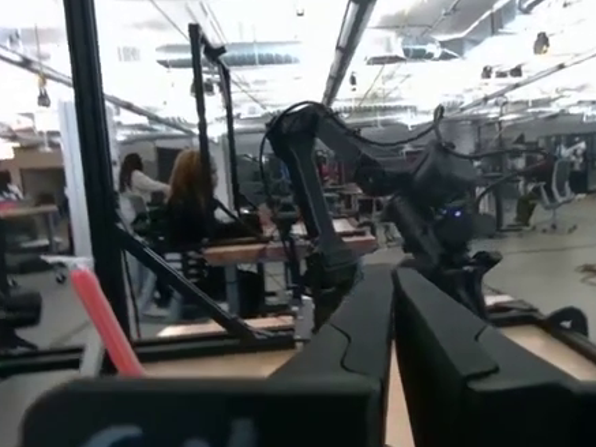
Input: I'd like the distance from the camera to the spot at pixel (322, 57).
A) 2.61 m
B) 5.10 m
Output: B
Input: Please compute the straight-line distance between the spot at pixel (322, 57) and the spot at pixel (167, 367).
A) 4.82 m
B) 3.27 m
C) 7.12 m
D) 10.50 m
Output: A
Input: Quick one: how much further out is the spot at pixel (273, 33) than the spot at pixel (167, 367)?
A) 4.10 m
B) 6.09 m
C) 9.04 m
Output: A
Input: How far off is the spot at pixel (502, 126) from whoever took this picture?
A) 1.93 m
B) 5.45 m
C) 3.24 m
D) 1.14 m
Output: B
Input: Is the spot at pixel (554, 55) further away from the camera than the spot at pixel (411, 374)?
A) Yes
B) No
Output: A
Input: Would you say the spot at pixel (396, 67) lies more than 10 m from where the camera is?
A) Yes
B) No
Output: B
